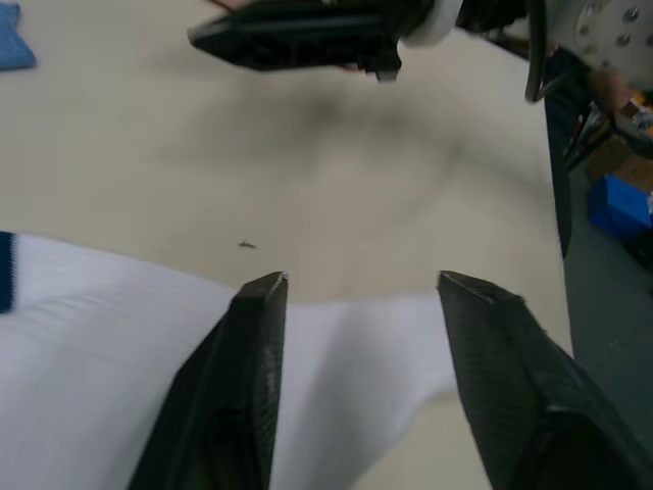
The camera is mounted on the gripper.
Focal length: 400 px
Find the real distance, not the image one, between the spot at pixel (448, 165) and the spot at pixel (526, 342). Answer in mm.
approx. 232 millimeters
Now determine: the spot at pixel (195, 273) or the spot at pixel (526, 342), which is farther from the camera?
the spot at pixel (195, 273)
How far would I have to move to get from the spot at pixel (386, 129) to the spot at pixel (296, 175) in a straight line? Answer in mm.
approx. 95 millimeters
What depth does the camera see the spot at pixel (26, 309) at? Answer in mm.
approx. 128 millimeters
